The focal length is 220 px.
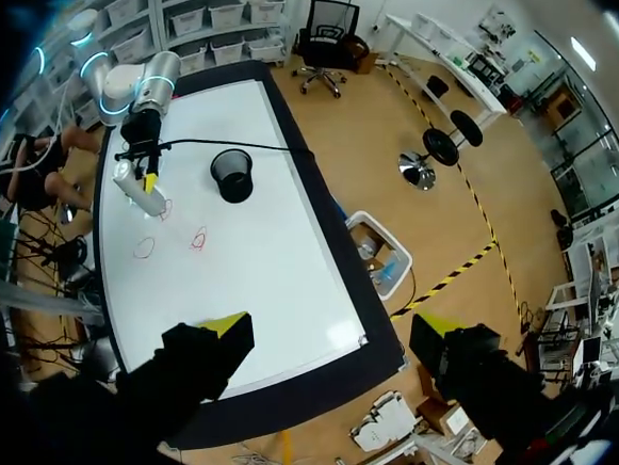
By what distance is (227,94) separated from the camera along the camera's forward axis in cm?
61.4

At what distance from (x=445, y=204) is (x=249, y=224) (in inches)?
67.07

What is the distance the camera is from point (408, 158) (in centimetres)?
166.3

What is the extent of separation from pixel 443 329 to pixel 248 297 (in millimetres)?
423

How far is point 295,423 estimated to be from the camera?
36.6 centimetres

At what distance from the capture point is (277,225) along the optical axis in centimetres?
50.3

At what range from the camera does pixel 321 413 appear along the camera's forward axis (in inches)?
15.11

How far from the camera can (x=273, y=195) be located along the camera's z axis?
525mm

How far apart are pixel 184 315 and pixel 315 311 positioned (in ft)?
0.946

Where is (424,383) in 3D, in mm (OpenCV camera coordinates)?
(737, 1002, 1088)

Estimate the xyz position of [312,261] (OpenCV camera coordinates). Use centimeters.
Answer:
(0.7, 6.4, 49.0)

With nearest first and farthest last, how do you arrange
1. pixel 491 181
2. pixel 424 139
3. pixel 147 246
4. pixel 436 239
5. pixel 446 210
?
pixel 147 246 → pixel 424 139 → pixel 436 239 → pixel 446 210 → pixel 491 181

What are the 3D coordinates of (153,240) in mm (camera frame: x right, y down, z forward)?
(-373, 18, 442)

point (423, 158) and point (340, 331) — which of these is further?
point (423, 158)

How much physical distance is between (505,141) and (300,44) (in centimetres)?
335.0

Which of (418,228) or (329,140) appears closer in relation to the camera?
(418,228)

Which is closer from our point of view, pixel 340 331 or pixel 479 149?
pixel 340 331

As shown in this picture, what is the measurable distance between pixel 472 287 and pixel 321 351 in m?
1.615

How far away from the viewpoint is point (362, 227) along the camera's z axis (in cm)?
109.5

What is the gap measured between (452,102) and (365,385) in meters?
3.377

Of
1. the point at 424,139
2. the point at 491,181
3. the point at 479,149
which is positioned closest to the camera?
the point at 424,139

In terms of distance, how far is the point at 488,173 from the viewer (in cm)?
190.2

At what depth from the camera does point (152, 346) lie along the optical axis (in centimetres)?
36.6
